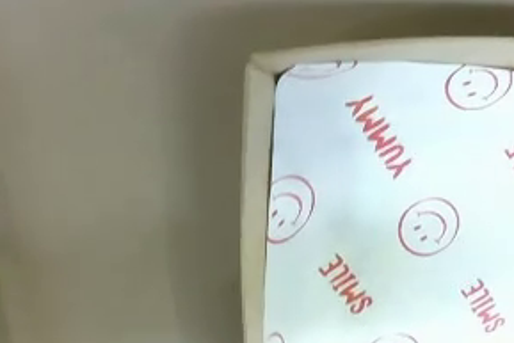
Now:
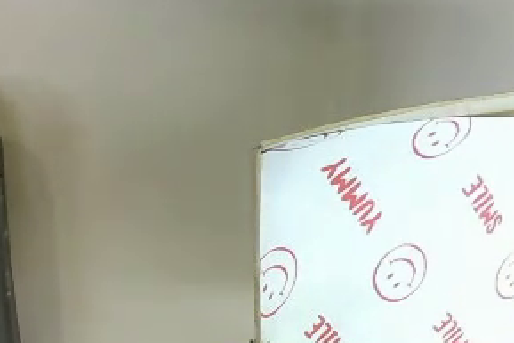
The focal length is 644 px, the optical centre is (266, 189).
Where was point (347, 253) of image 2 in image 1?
moved
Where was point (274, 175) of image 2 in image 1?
moved
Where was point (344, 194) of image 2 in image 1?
moved
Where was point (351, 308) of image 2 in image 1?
moved
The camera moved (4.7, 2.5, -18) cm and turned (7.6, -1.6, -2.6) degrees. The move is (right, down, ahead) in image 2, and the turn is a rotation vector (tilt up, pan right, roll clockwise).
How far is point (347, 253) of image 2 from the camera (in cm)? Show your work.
Same point in image 1: it moved, so can't triangulate
Depth by eye ≈ 15.4 cm
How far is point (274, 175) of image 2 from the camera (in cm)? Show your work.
Same point in image 1: it moved, so can't triangulate
Depth by eye ≈ 14.2 cm
